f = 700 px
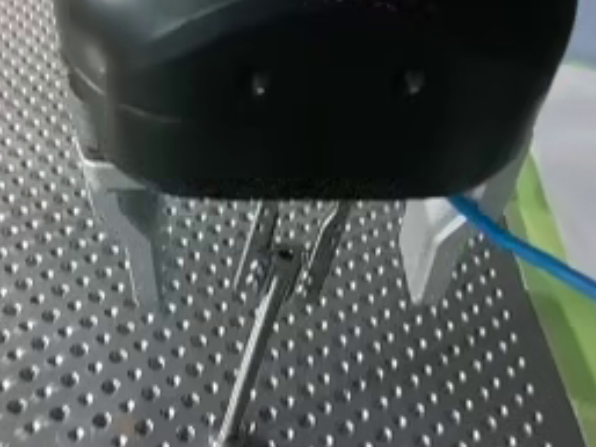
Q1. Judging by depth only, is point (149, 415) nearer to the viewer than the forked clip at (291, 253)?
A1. No.

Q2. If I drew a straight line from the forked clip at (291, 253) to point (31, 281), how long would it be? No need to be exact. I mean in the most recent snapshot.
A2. Roughly 19 centimeters in a straight line.

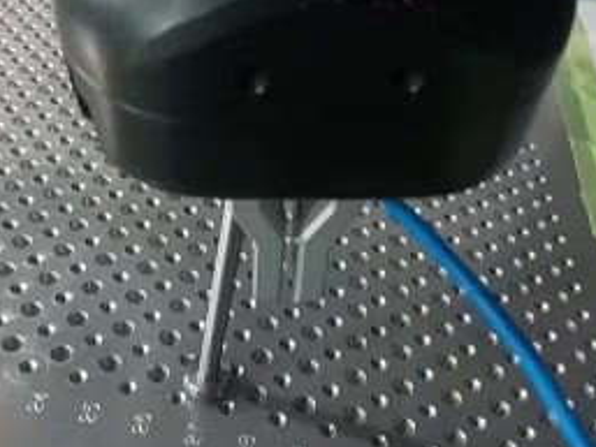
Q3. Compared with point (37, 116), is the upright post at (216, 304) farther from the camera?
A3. No.

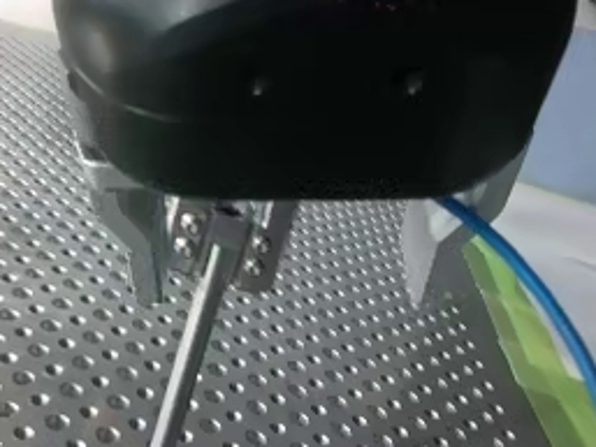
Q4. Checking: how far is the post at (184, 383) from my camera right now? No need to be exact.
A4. Roughly 21 centimeters.

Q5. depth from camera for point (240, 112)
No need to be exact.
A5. Its depth is about 8 centimeters.

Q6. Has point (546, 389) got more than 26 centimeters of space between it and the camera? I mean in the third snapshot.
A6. Yes.

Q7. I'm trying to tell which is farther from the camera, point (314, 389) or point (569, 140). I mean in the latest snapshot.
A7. Point (569, 140) is the farther one.

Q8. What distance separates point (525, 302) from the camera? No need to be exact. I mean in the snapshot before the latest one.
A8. 36 centimeters from the camera.

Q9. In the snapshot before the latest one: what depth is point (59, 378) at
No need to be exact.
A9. 26 centimeters or so.

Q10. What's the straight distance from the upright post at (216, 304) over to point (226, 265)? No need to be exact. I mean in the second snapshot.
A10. It comes to 2 centimeters.

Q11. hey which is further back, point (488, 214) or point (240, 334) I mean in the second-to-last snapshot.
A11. Point (488, 214) is the farther one.

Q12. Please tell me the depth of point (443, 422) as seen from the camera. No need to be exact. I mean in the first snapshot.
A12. Point (443, 422) sits about 38 centimeters away.

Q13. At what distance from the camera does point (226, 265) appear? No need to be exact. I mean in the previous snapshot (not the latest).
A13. Around 24 centimeters.

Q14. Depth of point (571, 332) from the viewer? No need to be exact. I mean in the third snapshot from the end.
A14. I'd estimate 46 centimeters.

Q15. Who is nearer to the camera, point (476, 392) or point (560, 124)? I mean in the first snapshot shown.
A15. That's point (476, 392).

